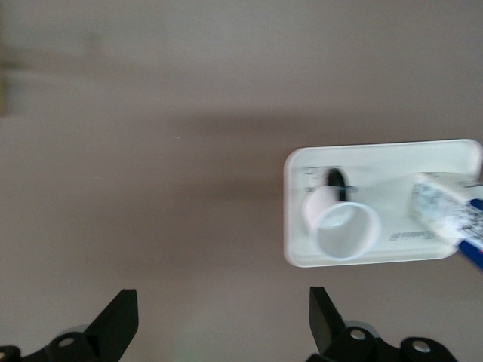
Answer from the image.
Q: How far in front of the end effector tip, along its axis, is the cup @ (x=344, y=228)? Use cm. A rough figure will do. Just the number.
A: 33
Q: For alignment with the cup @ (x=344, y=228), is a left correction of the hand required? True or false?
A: False
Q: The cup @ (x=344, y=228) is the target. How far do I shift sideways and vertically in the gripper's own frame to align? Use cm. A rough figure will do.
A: right by 18 and down by 4
